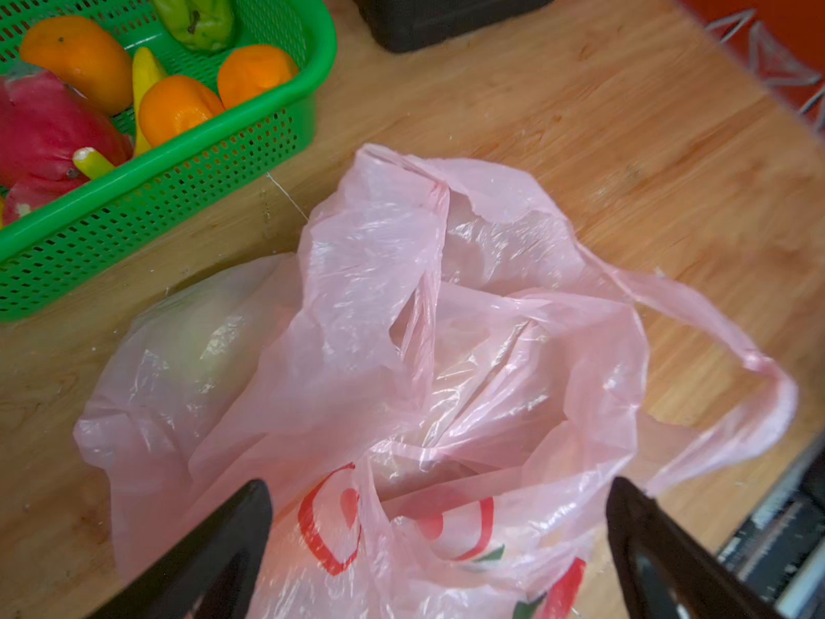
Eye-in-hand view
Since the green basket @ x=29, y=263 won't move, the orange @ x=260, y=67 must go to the left in the image to meet it.
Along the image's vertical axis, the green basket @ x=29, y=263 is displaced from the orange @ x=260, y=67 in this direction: down.
